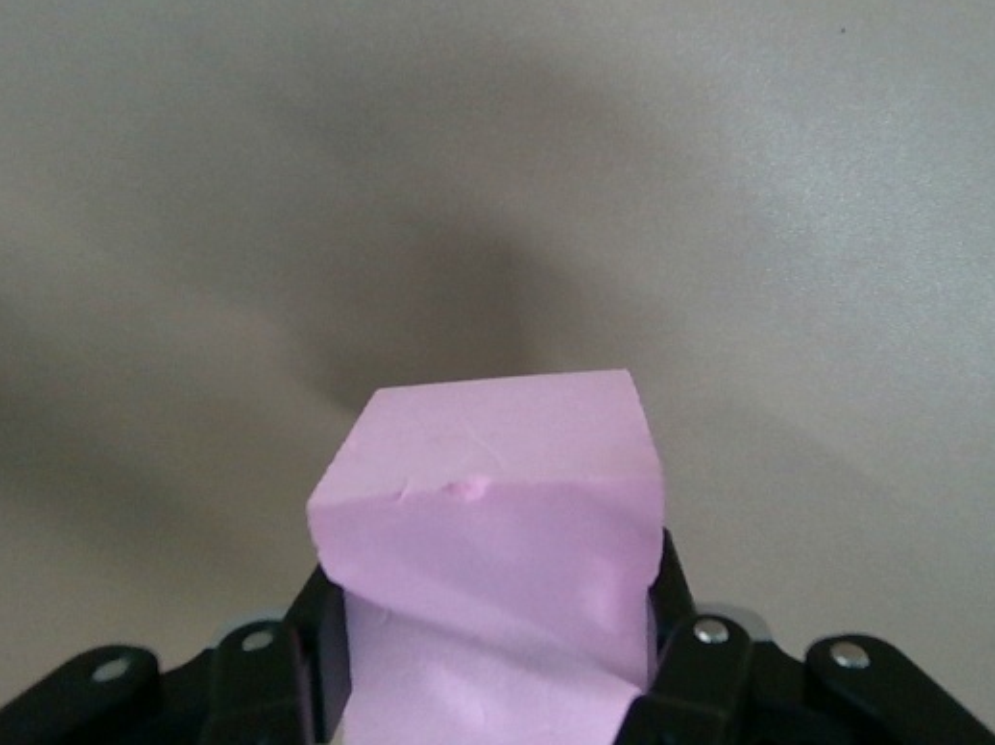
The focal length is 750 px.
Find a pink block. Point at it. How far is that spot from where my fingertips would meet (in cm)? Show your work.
Where the fingertips would meet: pixel (505, 557), depth ≈ 16.4 cm
Pink block: pixel (486, 513), depth ≈ 12.2 cm
Ahead = object depth - fingertip depth = 12.2 - 16.4 = -4.2 cm
Right of the fingertips ≈ 0.0 cm
Down from the fingertips ≈ -2.3 cm
Straight-line distance = √(ahead² + right² + down²) = √((-4.2)² + 0.0² + (-2.3)²) = 4.8 cm
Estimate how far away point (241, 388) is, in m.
0.278
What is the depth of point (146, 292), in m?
0.275
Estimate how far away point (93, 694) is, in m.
0.098
